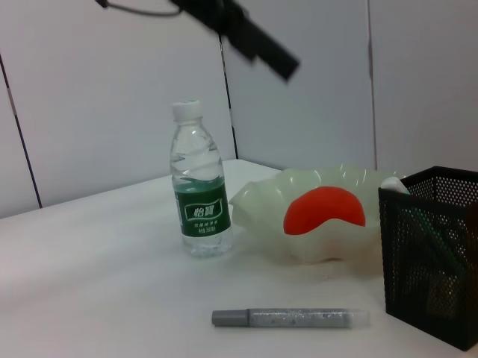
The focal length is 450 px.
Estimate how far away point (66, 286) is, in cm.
50.3
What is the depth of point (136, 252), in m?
0.569
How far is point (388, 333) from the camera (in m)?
0.356
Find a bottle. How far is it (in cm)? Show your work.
Location: (196, 163)
Endpoints: (187, 101), (209, 255)
Size in pixels = √((209 − 187)² + (255 − 101)²) = 156 px
Actual size ≈ 17.6 cm
Distance = focal length × actual size ÷ size in pixels = 450 × 17.6 ÷ 156 = 50.8 cm
